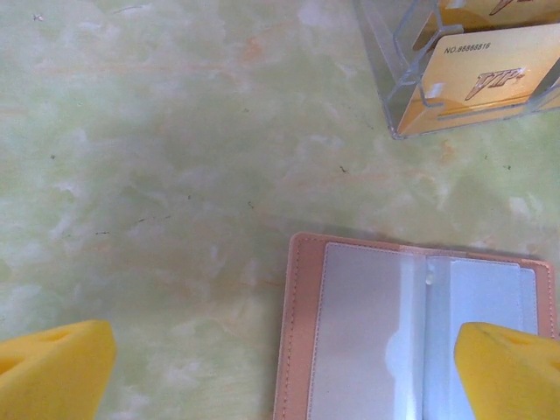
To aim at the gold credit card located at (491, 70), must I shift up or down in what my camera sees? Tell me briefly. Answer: Direction: up.
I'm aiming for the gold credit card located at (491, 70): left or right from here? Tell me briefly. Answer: Should be right.
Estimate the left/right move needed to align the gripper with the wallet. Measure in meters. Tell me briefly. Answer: Around 0.044 m right.
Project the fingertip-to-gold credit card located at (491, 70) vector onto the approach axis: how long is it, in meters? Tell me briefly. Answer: Still 0.117 m.
